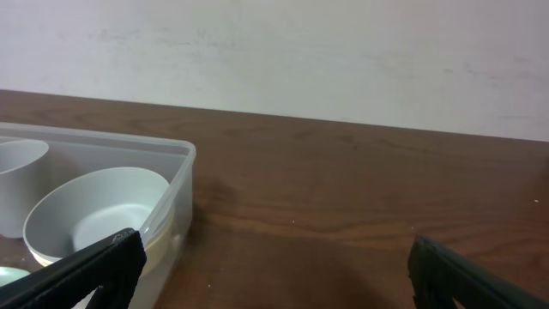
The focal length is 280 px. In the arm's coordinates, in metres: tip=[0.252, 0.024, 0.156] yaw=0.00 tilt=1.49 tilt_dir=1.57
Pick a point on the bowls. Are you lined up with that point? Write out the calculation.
Bowls: at (98, 214)
Spot straight below the gripper: below the picture
Gap right in the picture ≈ -0.186 m
Gap up in the picture ≈ 0.157 m
Picture right, in the arm's axes = (cos(yaw), sin(yaw)) = (cos(0.00), sin(0.00)) = (1.000, 0.000)
Picture up, in the arm's axes = (-sin(yaw), cos(yaw)) = (0.000, 1.000)
Move = gap right × picture right + gap up × picture up = -0.186 × (1.000, 0.000) + 0.157 × (0.000, 1.000) = (-0.186, 0.157) m
Goal = tip + move = (0.252, 0.024) + (-0.186, 0.157) = (0.066, 0.181) m
Distance to move = √((-0.186)² + 0.157²) = 0.243 m
Lined up (within 0.02 m)? 0.243 ≥ 0.02, so no
